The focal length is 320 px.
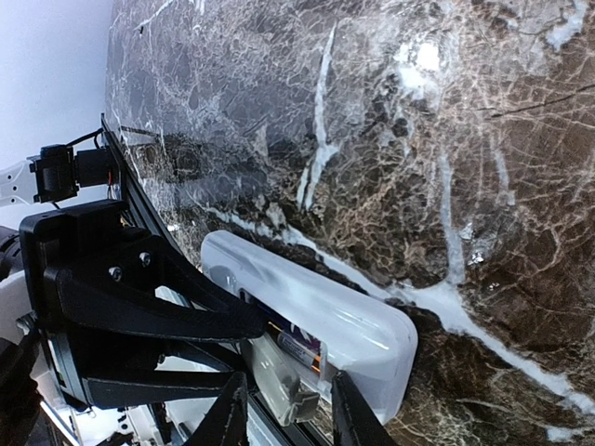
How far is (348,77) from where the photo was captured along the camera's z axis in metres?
0.099

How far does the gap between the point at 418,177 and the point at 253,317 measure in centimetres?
7.9

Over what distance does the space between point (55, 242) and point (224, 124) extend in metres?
0.106

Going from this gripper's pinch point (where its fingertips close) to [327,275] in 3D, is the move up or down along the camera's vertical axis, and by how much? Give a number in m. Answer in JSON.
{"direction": "up", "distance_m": 0.031}

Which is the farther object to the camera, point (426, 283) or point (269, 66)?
point (269, 66)

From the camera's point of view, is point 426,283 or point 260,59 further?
point 260,59

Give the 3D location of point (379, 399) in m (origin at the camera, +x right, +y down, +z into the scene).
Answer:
(0.030, 0.057, 0.091)

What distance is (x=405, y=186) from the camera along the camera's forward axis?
91mm

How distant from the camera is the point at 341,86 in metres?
0.102

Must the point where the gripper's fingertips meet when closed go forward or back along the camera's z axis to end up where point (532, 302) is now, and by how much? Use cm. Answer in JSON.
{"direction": "back", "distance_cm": 3.0}

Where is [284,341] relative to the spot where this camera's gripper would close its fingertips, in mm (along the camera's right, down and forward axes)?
(-2, -5, 27)

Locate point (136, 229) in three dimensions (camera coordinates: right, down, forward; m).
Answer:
(-0.079, 0.003, 0.151)

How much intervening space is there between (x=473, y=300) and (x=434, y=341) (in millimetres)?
21

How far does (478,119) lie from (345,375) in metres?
0.080

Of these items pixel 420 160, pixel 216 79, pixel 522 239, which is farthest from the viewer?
pixel 216 79

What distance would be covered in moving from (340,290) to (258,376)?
1.99 inches

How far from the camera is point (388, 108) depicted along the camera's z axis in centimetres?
9.0

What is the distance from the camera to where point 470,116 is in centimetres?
7.0

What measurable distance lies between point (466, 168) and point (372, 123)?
0.111 feet

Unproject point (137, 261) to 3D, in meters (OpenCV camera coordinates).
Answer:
(-0.068, 0.017, 0.130)

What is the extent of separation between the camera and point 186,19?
0.624ft

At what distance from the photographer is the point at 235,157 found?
0.164m

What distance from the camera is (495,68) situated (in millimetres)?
62

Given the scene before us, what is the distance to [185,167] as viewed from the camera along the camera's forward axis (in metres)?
0.222

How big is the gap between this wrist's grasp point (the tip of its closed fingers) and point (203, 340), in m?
0.037

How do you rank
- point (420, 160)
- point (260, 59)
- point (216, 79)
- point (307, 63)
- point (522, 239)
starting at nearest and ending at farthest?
point (522, 239) < point (420, 160) < point (307, 63) < point (260, 59) < point (216, 79)

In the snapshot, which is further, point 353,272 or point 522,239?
point 353,272
